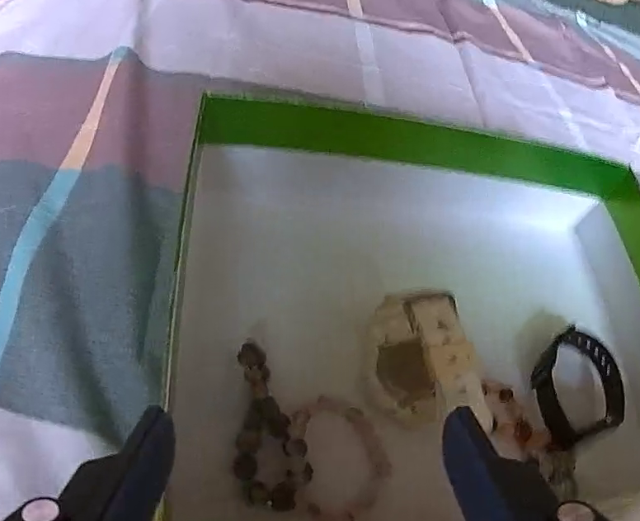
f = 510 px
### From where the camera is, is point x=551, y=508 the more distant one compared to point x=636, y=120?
no

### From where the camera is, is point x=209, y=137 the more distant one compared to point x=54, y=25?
no

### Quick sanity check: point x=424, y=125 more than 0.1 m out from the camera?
yes

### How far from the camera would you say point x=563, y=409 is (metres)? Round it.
That's 0.26 m.

